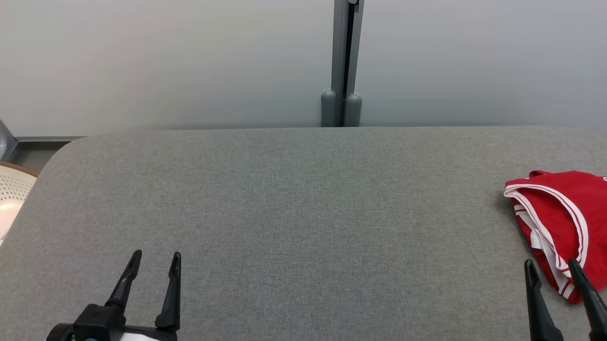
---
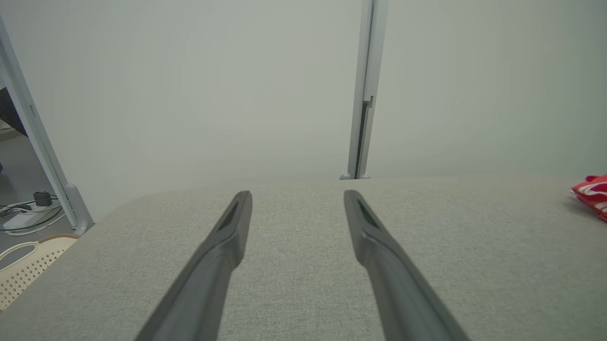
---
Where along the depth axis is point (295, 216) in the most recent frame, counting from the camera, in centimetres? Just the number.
36.5

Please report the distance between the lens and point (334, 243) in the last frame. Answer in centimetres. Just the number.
30.4

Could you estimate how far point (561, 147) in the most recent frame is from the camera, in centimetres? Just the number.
80.6

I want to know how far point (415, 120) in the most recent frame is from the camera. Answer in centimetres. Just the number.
74.6

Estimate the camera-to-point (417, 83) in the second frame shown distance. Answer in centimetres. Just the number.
69.3

